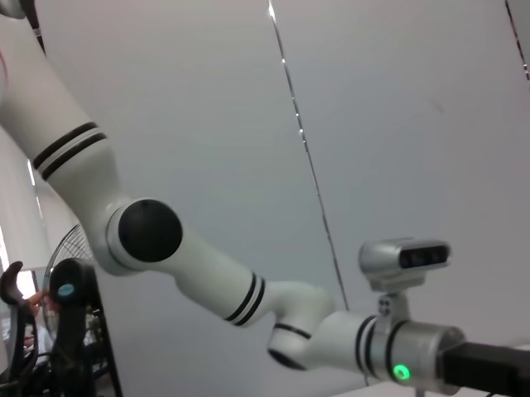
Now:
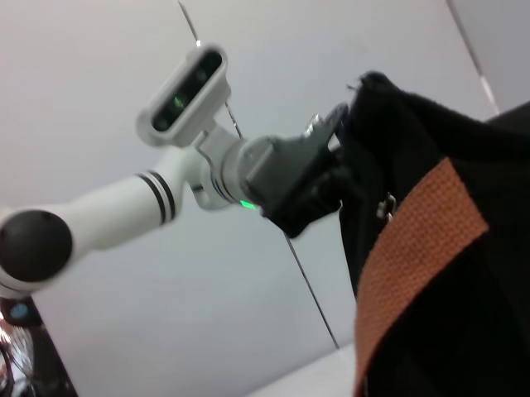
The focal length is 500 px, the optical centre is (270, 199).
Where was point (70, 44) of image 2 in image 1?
[176, 66]
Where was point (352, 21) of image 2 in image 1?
[431, 85]
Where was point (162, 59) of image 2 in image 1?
[253, 91]
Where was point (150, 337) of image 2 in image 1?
[197, 339]
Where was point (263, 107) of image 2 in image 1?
[336, 148]
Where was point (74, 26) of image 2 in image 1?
[183, 52]
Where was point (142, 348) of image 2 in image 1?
[188, 349]
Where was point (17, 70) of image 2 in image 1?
[127, 82]
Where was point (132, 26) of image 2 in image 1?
[232, 59]
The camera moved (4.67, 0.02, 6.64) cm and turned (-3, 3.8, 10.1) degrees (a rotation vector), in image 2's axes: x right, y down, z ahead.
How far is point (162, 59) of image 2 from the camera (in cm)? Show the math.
Same point in image 1: (253, 91)
Lens distortion: small
Without the rotation = (253, 91) rotated by (3, -3.8, -10.1) degrees = (198, 70)
Shift in x = 198 − 162 = 36 px
Pixels from centre = 198 − 270 = -72 px
Depth = (focal length × move right − pixels from centre × move ahead) ÷ shift = (500 × 4.67 − (-72) × 6.64) ÷ 36 = (2335 − (-478.08)) ÷ 36 = 2813.08 ÷ 36 = 78.1 cm
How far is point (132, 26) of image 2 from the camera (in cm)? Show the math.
Same point in image 1: (232, 59)
Lens distortion: small
Without the rotation = (232, 59) rotated by (3, -3.8, -10.1) degrees = (171, 41)
Shift in x = 171 − 132 = 39 px
Pixels from centre = 171 − 270 = -99 px
Depth = (focal length × move right − pixels from centre × move ahead) ÷ shift = (500 × 4.67 − (-99) × 6.64) ÷ 39 = (2335 − (-657.36)) ÷ 39 = 2992.36 ÷ 39 = 76.7 cm
